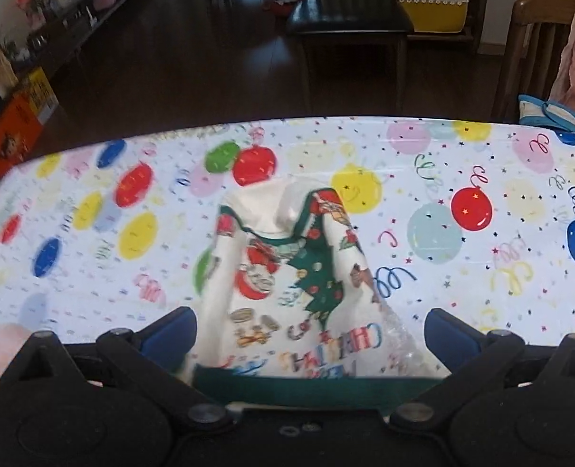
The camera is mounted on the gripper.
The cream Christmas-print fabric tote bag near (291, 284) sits two hundred twenty-one millimetres from the camera.
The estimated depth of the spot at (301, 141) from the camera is three hundred six millimetres.
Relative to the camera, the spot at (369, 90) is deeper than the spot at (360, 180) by one thousand forty-eight millimetres.
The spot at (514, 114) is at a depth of six hundred forty-four millimetres.
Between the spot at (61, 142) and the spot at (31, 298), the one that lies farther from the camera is the spot at (61, 142).
